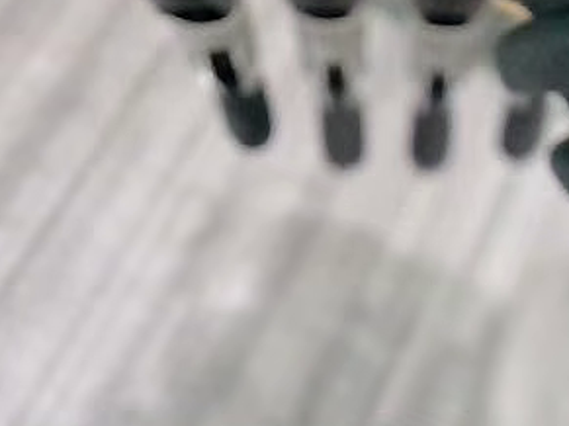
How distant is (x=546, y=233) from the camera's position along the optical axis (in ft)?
1.870

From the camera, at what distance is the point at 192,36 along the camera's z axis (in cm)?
14.4

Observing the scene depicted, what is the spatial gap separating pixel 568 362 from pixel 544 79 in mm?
553

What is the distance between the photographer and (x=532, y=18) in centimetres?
6.8

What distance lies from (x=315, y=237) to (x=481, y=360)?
0.200 m

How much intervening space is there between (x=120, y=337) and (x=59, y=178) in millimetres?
163

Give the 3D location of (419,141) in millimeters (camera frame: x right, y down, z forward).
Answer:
(44, -23, 191)

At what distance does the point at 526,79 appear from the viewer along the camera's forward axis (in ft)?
0.222

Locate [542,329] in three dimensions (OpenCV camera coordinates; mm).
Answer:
(253, 113, 544)

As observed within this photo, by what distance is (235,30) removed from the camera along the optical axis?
141 mm

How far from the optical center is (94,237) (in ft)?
1.902

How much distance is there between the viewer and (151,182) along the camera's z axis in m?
0.594

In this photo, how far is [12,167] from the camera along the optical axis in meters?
0.602

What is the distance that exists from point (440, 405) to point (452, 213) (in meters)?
0.188

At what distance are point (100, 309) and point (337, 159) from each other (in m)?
0.408

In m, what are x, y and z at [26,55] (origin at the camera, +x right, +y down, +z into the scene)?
(-0.248, -0.150, 0.635)

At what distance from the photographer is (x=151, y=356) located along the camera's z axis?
54.6 centimetres

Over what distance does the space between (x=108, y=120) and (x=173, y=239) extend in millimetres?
136
